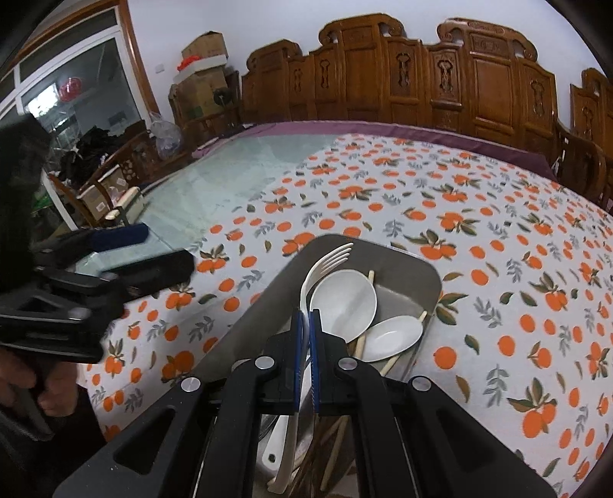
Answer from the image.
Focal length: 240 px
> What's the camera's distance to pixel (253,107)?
60.7 in.
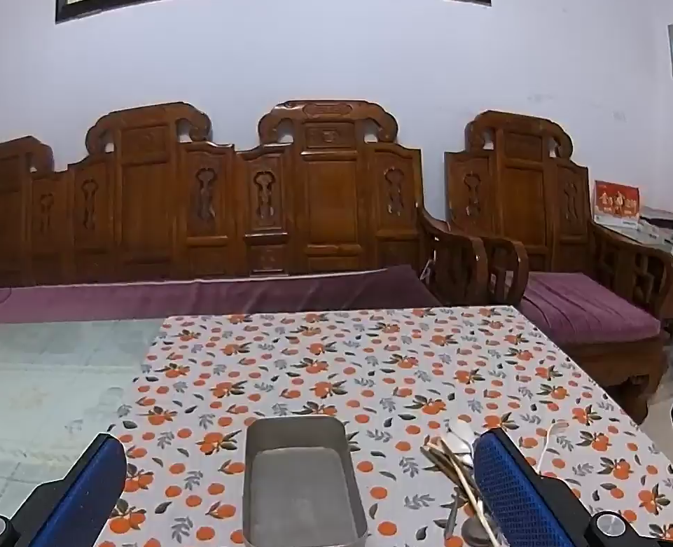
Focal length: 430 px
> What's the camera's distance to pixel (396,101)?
62.1 in.
